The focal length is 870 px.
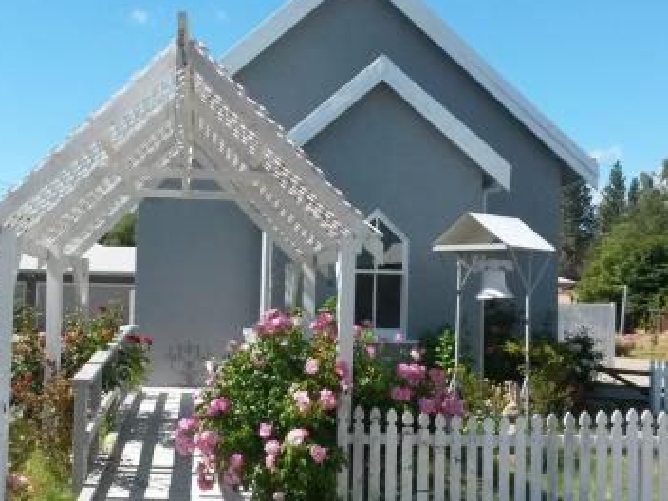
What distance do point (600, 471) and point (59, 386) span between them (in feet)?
17.6

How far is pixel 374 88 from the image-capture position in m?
13.6

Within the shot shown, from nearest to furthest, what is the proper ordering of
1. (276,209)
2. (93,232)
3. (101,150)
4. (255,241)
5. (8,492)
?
(8,492), (101,150), (276,209), (93,232), (255,241)

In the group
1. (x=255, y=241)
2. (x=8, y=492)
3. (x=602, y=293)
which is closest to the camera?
(x=8, y=492)

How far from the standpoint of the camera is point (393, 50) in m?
16.6

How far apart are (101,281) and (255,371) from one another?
2972 centimetres

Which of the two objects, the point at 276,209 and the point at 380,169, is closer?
the point at 276,209

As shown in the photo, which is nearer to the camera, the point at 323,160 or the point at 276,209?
the point at 276,209

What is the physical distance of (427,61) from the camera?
54.7ft

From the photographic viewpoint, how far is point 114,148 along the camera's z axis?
801 centimetres

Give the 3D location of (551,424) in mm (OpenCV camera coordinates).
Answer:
(1833, 1472, 7490)

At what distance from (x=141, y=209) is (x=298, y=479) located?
9336 millimetres

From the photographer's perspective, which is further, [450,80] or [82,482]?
[450,80]

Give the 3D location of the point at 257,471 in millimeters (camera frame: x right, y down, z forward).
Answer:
(-624, 1791, 6999)

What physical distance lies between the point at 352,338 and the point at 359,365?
0.43 m

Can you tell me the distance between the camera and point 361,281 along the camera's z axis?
13.9 m

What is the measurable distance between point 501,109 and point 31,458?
36.2 ft

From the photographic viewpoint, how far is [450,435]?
7.46m

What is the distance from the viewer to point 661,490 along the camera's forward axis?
769 cm

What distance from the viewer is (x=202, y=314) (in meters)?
15.3

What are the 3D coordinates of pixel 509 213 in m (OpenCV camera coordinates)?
(3.23, -0.68, 16.40)

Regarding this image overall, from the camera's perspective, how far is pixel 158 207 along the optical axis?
15344mm

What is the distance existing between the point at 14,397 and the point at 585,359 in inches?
368
